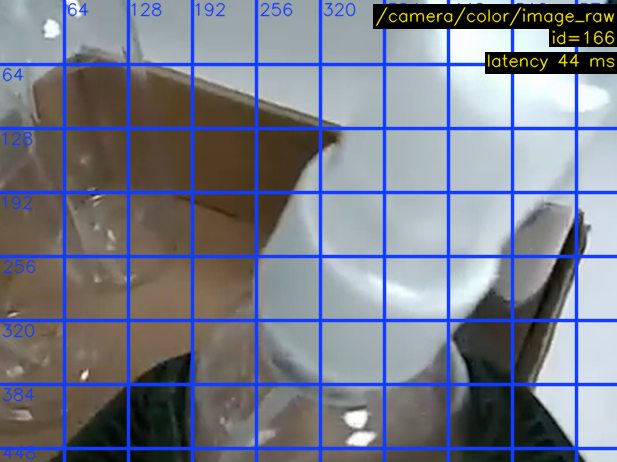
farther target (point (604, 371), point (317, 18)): Point (317, 18).
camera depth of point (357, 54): 33.8 centimetres.
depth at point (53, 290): 23.9 centimetres.
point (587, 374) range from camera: 23.0 centimetres.
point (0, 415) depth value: 21.0 centimetres.
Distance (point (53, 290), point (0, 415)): 4.4 centimetres.
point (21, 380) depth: 21.7 centimetres.
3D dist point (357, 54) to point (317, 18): 3.2 centimetres.
